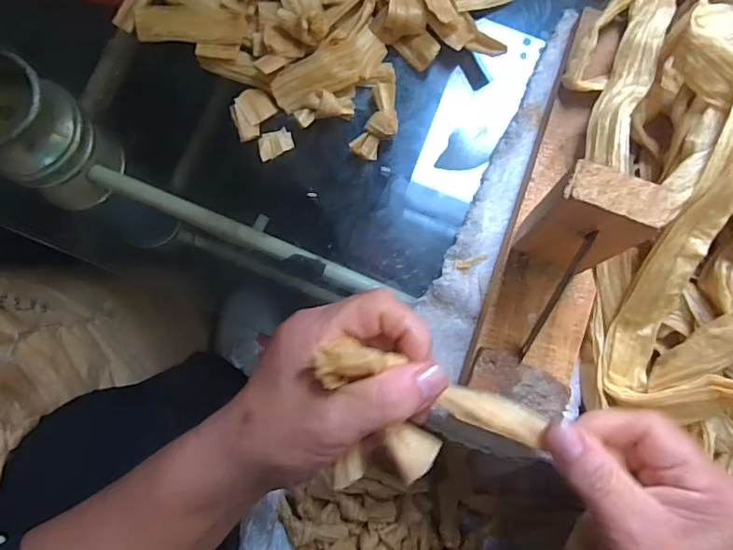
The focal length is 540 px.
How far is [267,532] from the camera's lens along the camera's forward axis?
0.37m

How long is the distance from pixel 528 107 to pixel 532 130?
0.02 meters

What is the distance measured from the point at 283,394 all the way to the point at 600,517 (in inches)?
5.90

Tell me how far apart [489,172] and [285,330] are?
0.596 feet

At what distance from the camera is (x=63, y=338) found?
0.48 meters

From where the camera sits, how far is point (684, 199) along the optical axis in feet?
0.91

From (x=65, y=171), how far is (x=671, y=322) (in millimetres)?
451

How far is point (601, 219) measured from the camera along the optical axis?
236mm

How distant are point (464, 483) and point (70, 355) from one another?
1.227ft

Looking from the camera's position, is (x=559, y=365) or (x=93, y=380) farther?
(x=93, y=380)

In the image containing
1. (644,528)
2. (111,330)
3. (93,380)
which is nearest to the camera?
(644,528)

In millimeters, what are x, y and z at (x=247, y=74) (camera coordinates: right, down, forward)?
(-79, -134, 357)

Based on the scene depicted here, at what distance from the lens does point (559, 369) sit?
31.8 cm

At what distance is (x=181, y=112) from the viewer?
66.4 centimetres

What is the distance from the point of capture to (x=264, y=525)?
14.41 inches

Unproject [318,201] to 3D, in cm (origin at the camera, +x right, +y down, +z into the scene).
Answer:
(-6.9, -10.5, 76.6)

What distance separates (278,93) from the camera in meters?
0.35

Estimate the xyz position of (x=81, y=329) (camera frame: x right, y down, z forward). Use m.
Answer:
(-0.272, 0.052, 0.511)

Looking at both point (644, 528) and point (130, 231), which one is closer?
point (644, 528)

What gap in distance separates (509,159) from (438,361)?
0.457ft

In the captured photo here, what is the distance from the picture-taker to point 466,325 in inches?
13.32

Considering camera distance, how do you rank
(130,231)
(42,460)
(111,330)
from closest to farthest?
(42,460), (111,330), (130,231)

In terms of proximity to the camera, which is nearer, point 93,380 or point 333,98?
point 333,98
